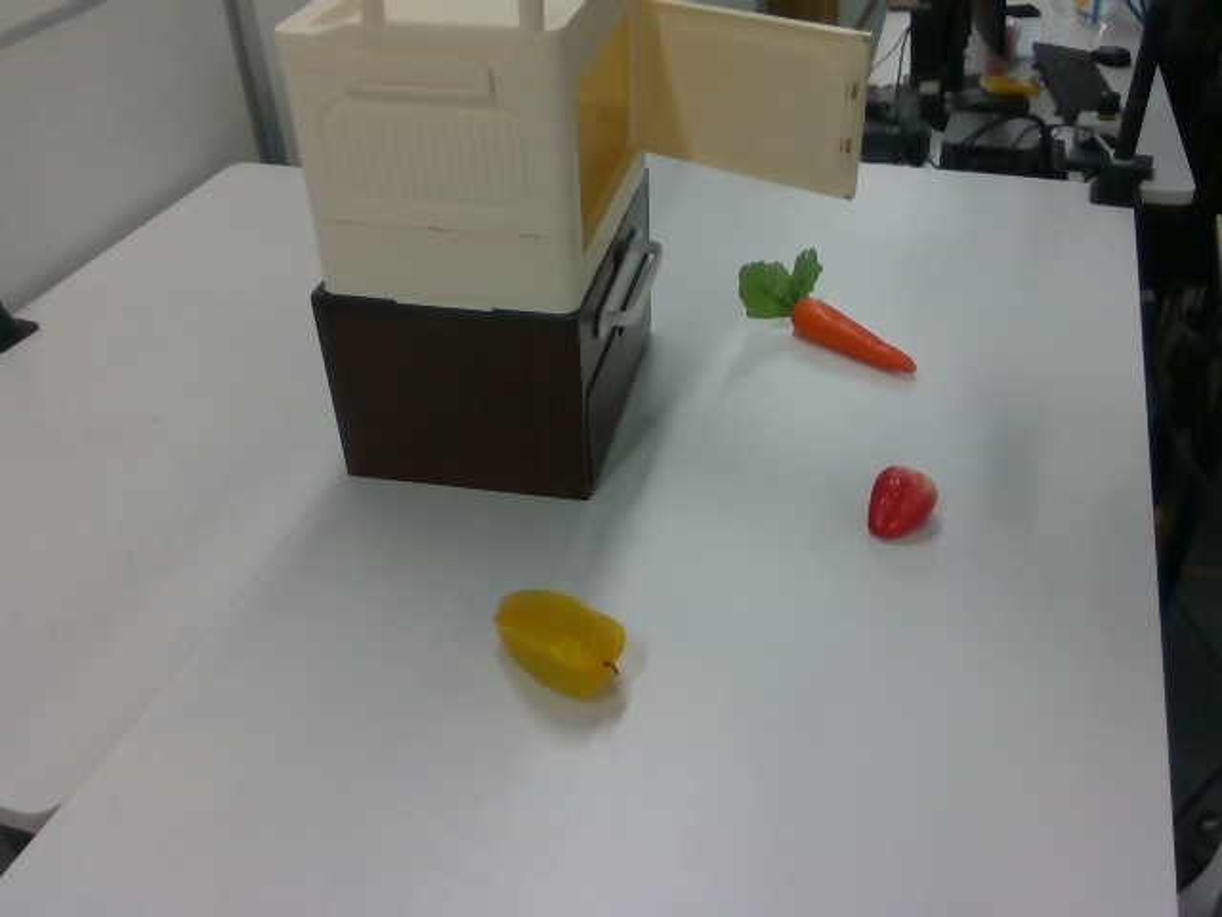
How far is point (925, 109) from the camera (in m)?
1.06
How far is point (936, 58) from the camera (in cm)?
102.1
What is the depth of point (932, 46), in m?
1.02
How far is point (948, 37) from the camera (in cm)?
104.3
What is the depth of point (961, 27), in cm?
109.1
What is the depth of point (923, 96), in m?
1.06
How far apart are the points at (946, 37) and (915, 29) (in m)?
0.05
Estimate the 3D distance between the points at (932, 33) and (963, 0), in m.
0.08
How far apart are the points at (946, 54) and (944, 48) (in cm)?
0.6
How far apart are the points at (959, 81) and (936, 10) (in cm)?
14.1
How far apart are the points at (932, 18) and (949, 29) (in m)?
0.04
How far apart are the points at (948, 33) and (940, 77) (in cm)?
4.0
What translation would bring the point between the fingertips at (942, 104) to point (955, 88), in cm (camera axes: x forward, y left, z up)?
2.9, -2.1, 2.4
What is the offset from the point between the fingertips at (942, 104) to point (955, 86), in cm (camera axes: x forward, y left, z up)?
2.8, -2.1, 2.5
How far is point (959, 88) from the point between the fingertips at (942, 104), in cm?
4.4
